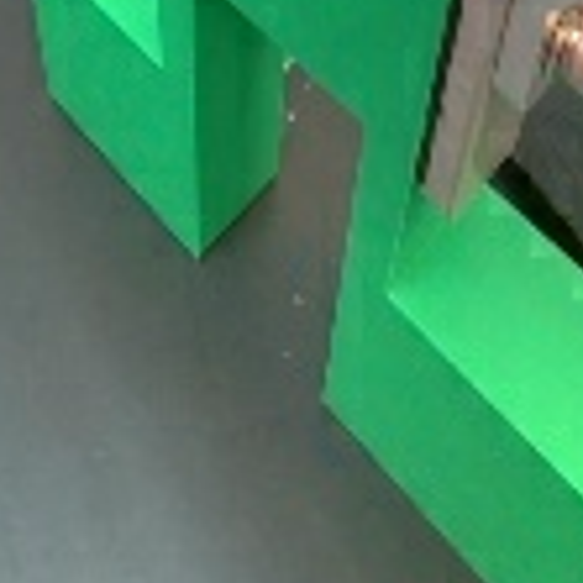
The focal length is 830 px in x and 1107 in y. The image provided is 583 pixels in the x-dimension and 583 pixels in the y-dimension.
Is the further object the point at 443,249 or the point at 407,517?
the point at 407,517

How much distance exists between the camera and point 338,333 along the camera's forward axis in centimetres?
17.9

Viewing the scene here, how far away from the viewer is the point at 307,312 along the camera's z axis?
0.668ft

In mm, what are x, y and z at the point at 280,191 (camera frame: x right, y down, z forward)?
(-3, -20, 219)

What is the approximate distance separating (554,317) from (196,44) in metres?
0.081

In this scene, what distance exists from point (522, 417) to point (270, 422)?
6.4cm

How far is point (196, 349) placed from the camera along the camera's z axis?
197 mm

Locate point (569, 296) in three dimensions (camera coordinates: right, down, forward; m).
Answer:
(0.053, 0.001, 0.160)

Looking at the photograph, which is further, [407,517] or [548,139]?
[548,139]

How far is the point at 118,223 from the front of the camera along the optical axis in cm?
21.0

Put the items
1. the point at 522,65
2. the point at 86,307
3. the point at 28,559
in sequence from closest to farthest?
1. the point at 522,65
2. the point at 28,559
3. the point at 86,307

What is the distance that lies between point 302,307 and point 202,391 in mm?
30

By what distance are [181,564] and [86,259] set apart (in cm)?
6.3

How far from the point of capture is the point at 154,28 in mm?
183

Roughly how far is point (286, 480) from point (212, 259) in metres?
0.047

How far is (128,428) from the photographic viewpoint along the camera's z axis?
18.7cm

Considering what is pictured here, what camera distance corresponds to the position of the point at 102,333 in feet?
0.646

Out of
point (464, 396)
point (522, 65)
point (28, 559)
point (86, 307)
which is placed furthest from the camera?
point (86, 307)

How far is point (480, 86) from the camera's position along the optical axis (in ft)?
0.385

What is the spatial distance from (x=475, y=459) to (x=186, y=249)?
85mm

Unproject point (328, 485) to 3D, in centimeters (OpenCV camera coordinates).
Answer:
(0.8, 3.2, 18.5)

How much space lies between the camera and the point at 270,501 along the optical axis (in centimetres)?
18.3

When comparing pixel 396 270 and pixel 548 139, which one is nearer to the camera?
pixel 396 270
